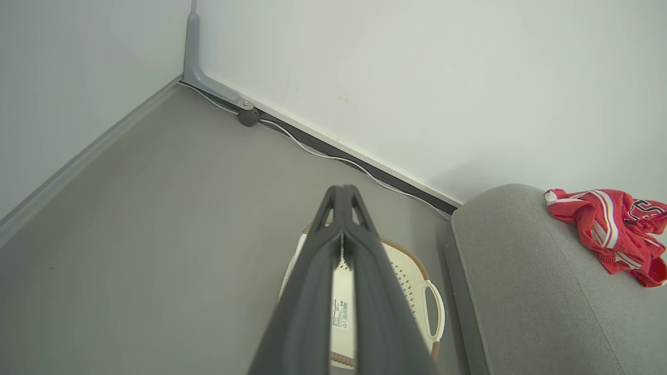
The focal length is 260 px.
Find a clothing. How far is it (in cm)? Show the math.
Location: (617, 220)
Edge pixels: (605, 267), (606, 189)
Span in pixels = √((606 - 605)² + (267 - 189)²) = 78 px
True span ≈ 14.1 cm
Distance = focal length · true span / span in pixels = 260 · 14.1 / 78 = 47.0 cm
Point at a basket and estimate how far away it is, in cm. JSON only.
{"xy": [415, 283], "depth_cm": 48.6}
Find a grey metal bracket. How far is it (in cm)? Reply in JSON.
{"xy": [195, 77], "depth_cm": 58.4}
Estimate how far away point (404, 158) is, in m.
0.749
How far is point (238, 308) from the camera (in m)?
0.412
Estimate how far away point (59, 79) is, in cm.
28.8
